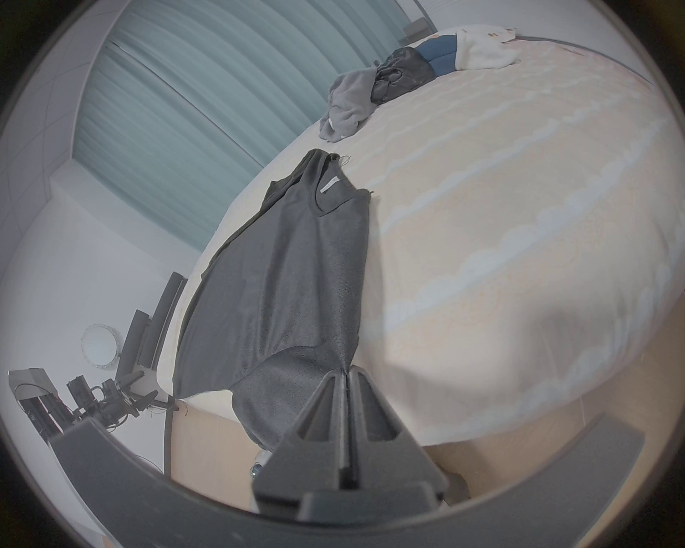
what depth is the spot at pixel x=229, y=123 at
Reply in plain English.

Looks like 114.5cm.

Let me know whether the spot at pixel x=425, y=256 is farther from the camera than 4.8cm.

yes

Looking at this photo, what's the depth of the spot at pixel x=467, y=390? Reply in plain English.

7.1cm, roughly.

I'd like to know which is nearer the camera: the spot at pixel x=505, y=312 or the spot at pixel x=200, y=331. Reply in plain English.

It's the spot at pixel x=505, y=312.

